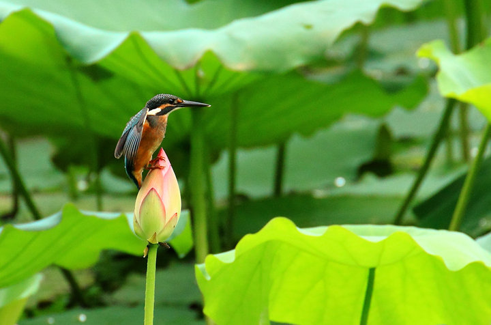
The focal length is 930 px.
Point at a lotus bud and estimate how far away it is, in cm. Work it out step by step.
Location: (157, 202)
Edges: (152, 243), (163, 149)
Size in the image = √((163 − 152)² + (243 − 149)²) = 95 px
Actual size ≈ 9.9 cm
Depth = focal length × actual size / size in the image = 930 × 9.9 / 95 = 96.9 cm
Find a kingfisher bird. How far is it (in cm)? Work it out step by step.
Location: (147, 133)
Edges: (125, 168), (173, 95)
Size in the image = √((173 − 125)² + (168 − 95)²) = 87 px
Actual size ≈ 9.3 cm
Depth = focal length × actual size / size in the image = 930 × 9.3 / 87 = 99.4 cm
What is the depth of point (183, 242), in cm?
135.5
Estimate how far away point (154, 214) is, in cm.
97.5
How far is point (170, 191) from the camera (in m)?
0.99
